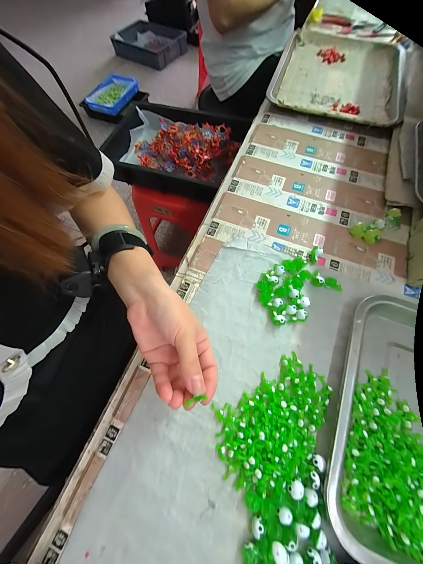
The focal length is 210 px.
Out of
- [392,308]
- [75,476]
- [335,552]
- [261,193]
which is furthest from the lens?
[261,193]

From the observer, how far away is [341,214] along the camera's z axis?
1.142 feet

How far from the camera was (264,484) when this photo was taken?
21.4 centimetres

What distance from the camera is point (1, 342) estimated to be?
0.154 m

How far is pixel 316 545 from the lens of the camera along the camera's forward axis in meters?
0.197

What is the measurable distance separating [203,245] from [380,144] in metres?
0.396

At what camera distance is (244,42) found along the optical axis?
0.759m

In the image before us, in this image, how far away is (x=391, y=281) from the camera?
30.6cm

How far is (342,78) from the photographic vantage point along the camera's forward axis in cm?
48.1

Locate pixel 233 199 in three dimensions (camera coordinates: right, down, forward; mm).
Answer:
(37, -141, 366)

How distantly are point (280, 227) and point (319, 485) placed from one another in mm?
312

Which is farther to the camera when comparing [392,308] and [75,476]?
[392,308]

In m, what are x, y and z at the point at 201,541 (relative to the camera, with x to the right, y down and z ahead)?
(-0.010, 0.251, 0.208)

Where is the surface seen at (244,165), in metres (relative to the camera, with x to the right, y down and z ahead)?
(0.061, -0.212, 0.391)

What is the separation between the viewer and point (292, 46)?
0.488 meters

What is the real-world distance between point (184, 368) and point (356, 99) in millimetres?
623

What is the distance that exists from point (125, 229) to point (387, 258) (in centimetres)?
37.1

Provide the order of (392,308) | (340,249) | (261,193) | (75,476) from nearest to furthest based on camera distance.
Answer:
(75,476)
(392,308)
(340,249)
(261,193)

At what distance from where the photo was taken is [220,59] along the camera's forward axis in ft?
2.621

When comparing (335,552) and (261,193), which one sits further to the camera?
(261,193)

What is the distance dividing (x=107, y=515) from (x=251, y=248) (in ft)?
1.146

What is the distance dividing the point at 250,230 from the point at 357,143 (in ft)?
0.961

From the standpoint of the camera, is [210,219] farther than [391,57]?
No
